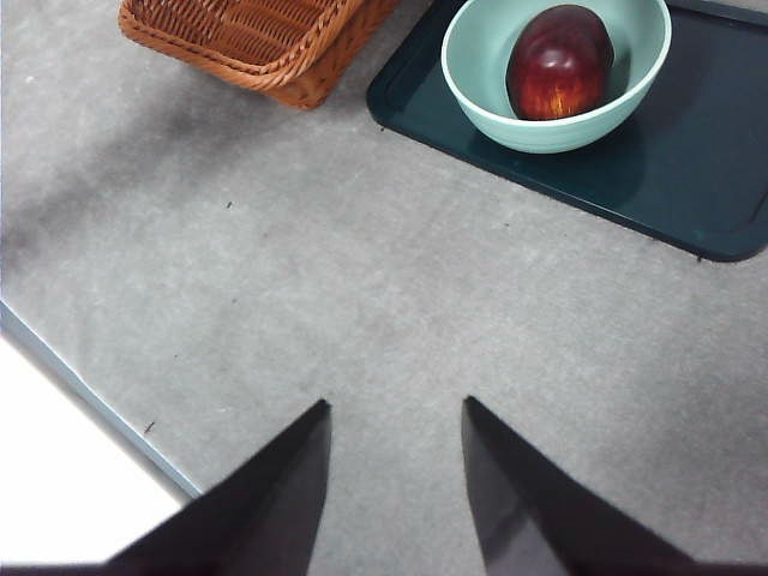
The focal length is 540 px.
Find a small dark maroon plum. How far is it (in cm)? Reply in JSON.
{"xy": [561, 60], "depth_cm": 28.8}
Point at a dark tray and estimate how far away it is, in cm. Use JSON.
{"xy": [678, 174], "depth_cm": 30.4}
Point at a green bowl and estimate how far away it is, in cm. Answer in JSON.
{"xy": [484, 30], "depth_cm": 33.7}
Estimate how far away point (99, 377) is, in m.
0.36
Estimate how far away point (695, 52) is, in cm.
33.3
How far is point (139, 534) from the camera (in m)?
0.31
